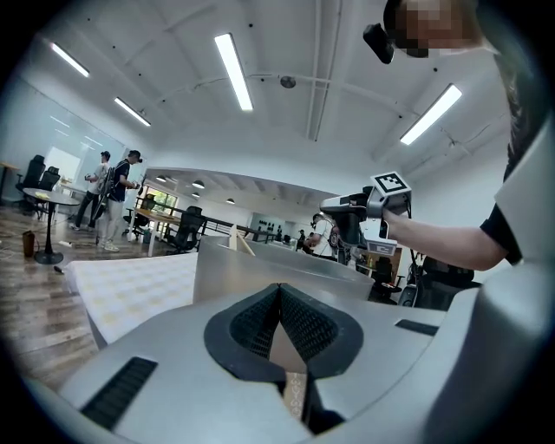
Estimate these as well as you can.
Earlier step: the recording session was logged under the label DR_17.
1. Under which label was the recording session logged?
The recording session was logged under DR_17.
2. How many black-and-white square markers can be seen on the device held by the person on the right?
Just one
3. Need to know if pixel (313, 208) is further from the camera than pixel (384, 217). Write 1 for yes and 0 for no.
1
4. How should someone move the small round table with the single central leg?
Hold it by its central post and keep it upright so that it doesn't tip over.
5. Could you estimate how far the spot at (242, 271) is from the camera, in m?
0.21 m.
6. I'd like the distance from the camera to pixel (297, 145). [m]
3.06 m.
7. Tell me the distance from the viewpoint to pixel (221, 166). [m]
3.20 m.
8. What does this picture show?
A fisheye view from a gripper with dark ridged jaws looks across a bright office-like room, where a person on the right holds a device and other people stand in the background.
